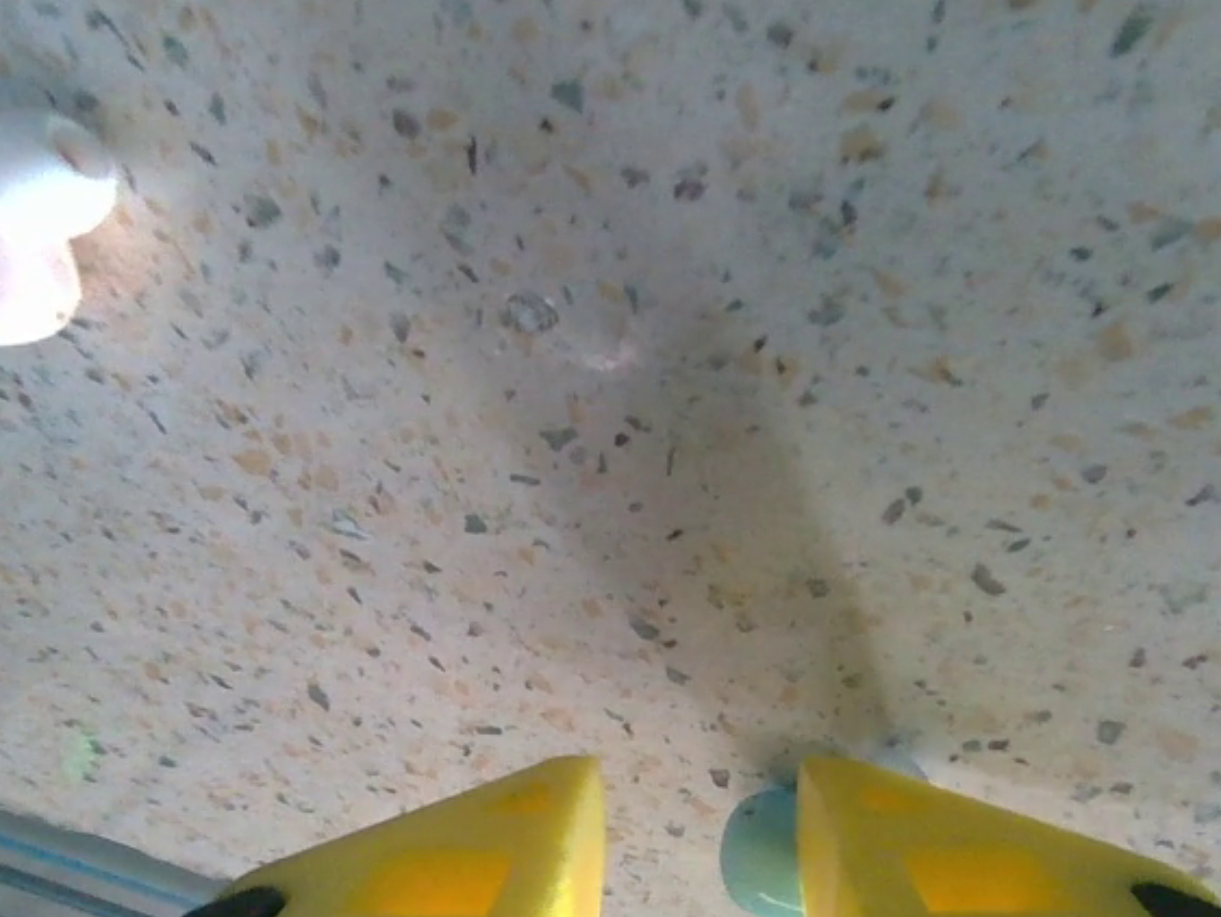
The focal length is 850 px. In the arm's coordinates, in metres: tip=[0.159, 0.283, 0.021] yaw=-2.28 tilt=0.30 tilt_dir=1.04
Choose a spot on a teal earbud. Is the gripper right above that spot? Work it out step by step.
Teal earbud: pixel (759, 868)
Spot straight below the gripper: (729, 721)
Gap right in the image ≈ 0.006 m
Gap up in the image ≈ -0.013 m
Image right, in the arm's axes = (cos(yaw), sin(yaw)) = (cos(-2.28), sin(-2.28)) = (-0.651, -0.759)
Image up, in the arm's axes = (-sin(yaw), cos(yaw)) = (0.759, -0.651)
Move = gap right * image right + gap up * image up = 0.006 * (-0.651, -0.759) + (-0.013) * (0.759, -0.651) = (-0.014, 0.004) m
Goal = tip + move = (0.159, 0.283) + (-0.014, 0.004) = (0.145, 0.287) m
Distance to move = sqrt((-0.014)^2 + 0.004^2) = 0.015 m
Lined up (within 0.02 m)? 0.015 < 0.02, so yes
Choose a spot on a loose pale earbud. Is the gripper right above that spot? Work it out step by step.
Loose pale earbud: pixel (33, 227)
Spot straight below the gripper: (729, 721)
Gap right in the image ≈ -0.069 m
Gap up in the image ≈ 0.058 m
Image right, in the arm's axes = (cos(yaw), sin(yaw)) = (cos(-2.28), sin(-2.28)) = (-0.651, -0.759)
Image up, in the arm's axes = (-sin(yaw), cos(yaw)) = (0.759, -0.651)
Move = gap right * image right + gap up * image up = -0.069 * (-0.651, -0.759) + 0.058 * (0.759, -0.651) = (0.089, 0.015) m
Goal = tip + move = (0.159, 0.283) + (0.089, 0.015) = (0.248, 0.298) m
Distance to move = sqrt(0.089^2 + 0.015^2) = 0.090 m
Lined up (within 0.02 m)? 0.090 >= 0.02, so no
